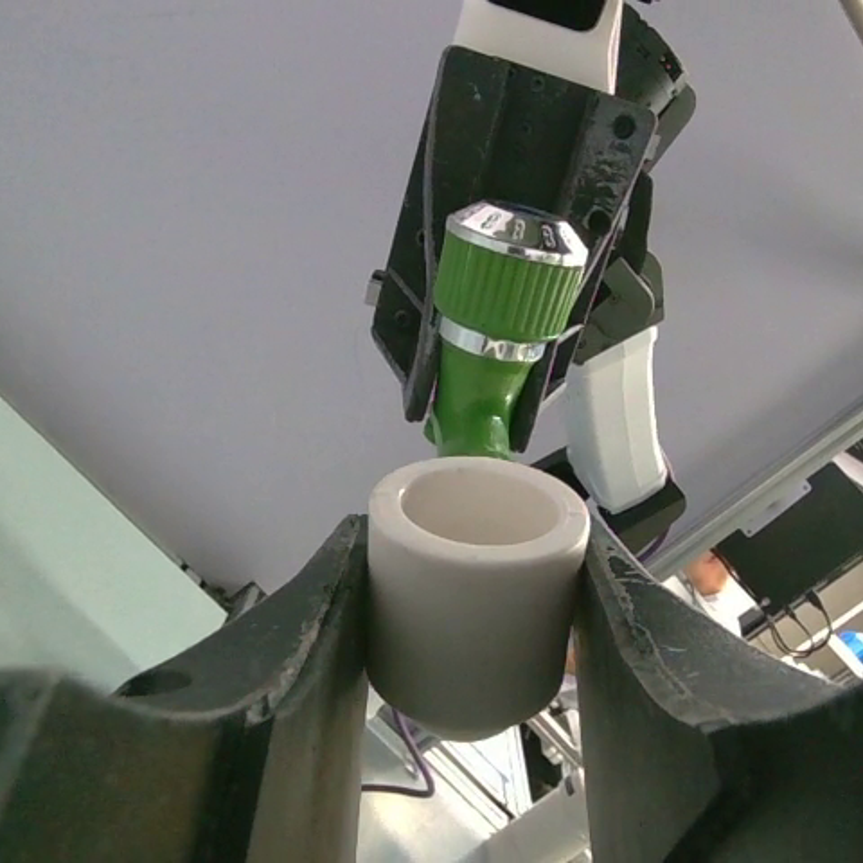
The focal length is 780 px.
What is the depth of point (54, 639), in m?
0.63
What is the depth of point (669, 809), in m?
0.07
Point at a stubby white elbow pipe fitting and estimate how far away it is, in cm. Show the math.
Position in the image: (475, 520)
Endpoints: (478, 457), (478, 738)
Size in pixels = 738 − 457 = 281 px
Real size ≈ 4.4 cm
Distance = focal length × real size / size in pixels = 780 × 4.4 / 281 = 12.2 cm
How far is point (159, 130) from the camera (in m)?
0.79
